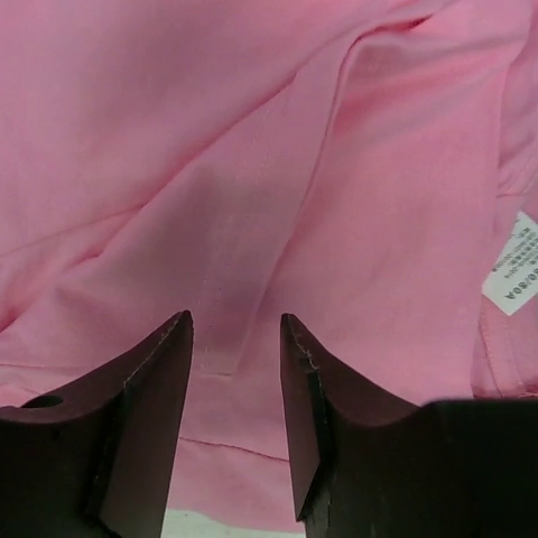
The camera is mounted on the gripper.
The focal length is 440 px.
Turning the image 90 degrees counterclockwise, in which half would the cloth at (114, 165) land, top or bottom? Answer: bottom
From which side should air be blown at the cloth at (114, 165) to move it toward the photo's middle, left or right? Answer: left
